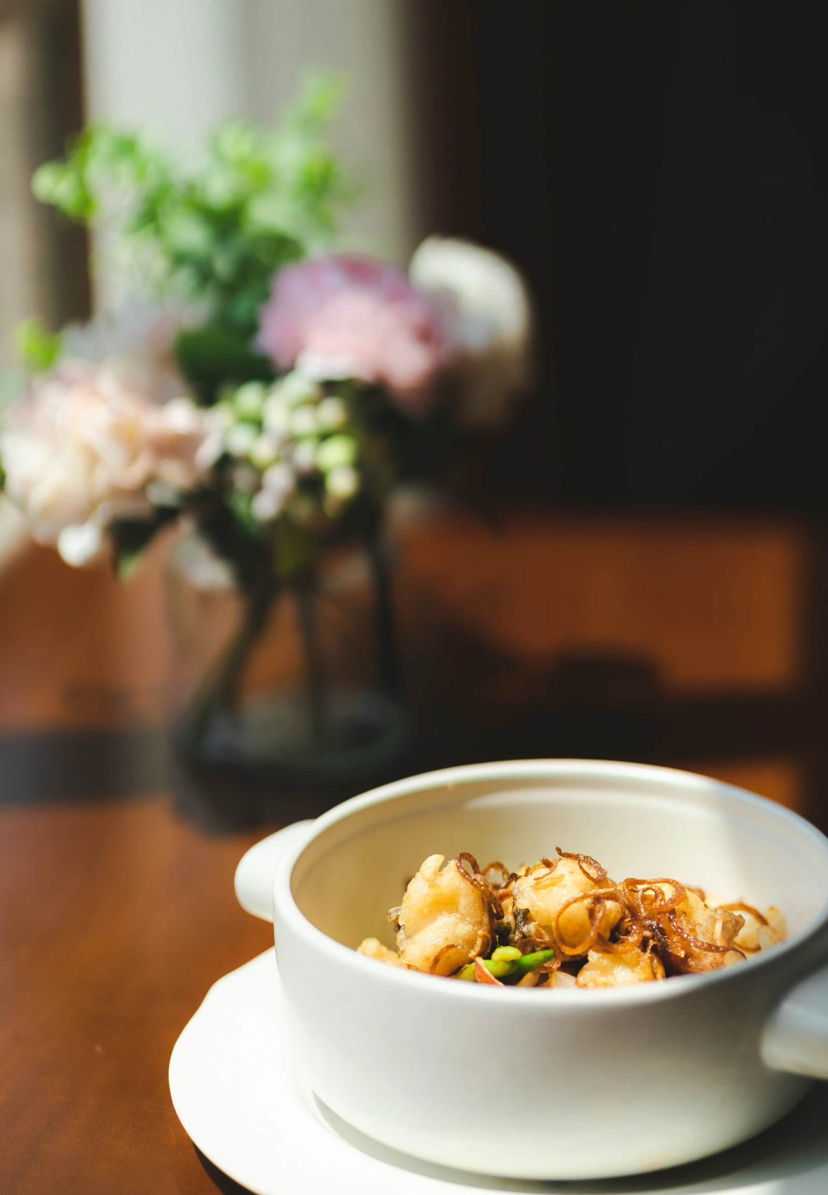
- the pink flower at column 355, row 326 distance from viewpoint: 74.4cm.
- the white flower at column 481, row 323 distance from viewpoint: 79.8cm.
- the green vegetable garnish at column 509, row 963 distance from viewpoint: 52.2cm.
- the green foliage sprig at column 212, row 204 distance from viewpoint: 79.8cm.
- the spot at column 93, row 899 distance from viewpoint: 68.8cm.
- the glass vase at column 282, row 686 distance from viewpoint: 81.1cm.
